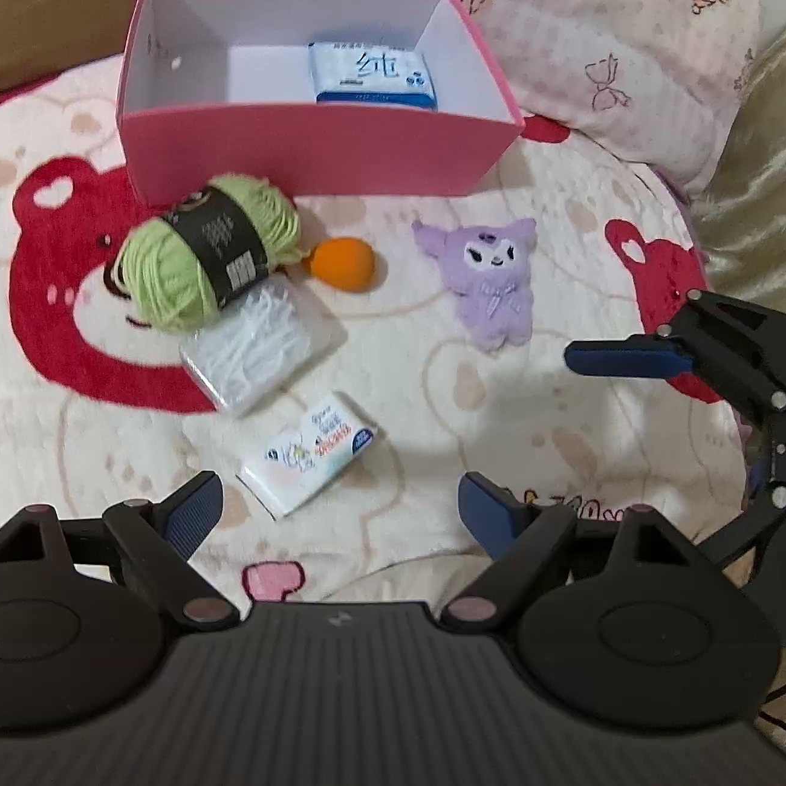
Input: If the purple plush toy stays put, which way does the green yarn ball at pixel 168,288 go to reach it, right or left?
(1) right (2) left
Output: (1) right
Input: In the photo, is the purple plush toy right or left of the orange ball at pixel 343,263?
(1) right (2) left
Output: (1) right
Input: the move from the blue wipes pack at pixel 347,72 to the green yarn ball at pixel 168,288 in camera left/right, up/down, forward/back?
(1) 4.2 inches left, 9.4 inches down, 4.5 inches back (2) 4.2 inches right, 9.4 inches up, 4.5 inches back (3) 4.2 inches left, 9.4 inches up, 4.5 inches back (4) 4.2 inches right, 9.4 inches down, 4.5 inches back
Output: (1) 4.2 inches left, 9.4 inches down, 4.5 inches back
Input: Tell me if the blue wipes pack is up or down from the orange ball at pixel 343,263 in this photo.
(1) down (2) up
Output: (2) up
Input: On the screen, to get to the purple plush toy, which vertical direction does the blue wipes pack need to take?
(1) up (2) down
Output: (2) down
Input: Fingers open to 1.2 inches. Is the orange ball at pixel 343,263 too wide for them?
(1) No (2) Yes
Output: (2) Yes
